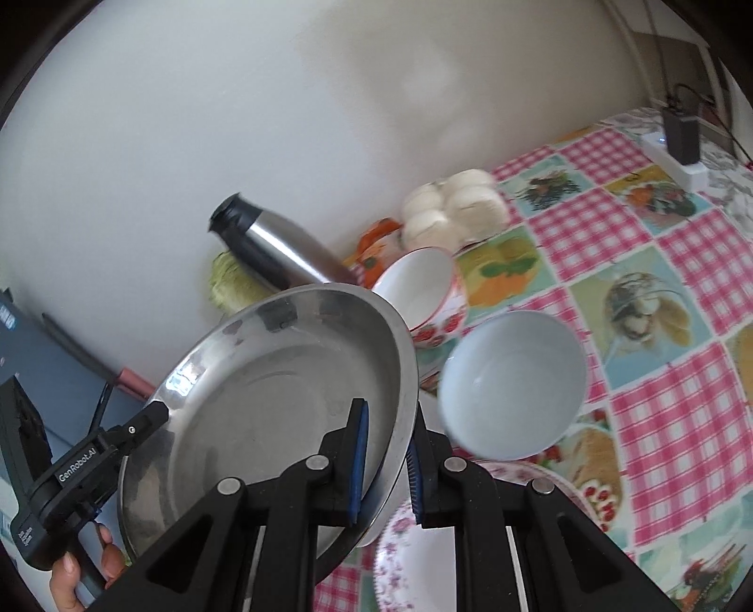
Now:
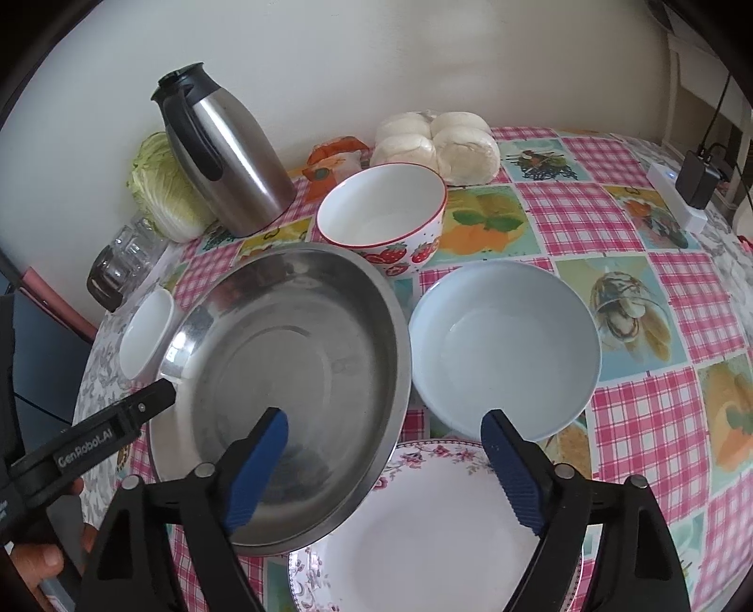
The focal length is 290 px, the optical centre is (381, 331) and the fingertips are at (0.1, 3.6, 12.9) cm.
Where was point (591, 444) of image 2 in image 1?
[616, 445]
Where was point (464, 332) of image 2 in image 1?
[489, 378]
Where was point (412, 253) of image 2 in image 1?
[443, 327]
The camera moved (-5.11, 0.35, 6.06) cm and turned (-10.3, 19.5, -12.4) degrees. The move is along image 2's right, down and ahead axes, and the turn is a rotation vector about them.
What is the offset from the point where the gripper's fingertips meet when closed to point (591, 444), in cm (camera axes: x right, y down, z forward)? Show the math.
Same point in image 1: (616, 445)
Lens distortion: large, but it has little effect on this depth
Corrected for the turn = (616, 445) rotated by (10.3, -19.5, 12.4) degrees = (459, 403)
Parallax in x = 459 - 591 = -132 px
Pixels from centre = 459 - 381 = 78 px
Depth = (focal length · move right - pixels from centre · move ahead) / parallax = (290 · (-5.11) - 78 · 6.06) / (-132) = (-1481.9 - 472.68) / (-132) = -1954.58 / (-132) = 14.8 cm
Right of the camera ≈ 14.3 cm
Down from the camera ≈ 7.7 cm
Offset = (right, down, depth) - fingertips = (14.3, 7.7, 14.8) - (0.1, 3.6, 12.9) = (14.2, 4.1, 1.9) cm
Between the fingers? no
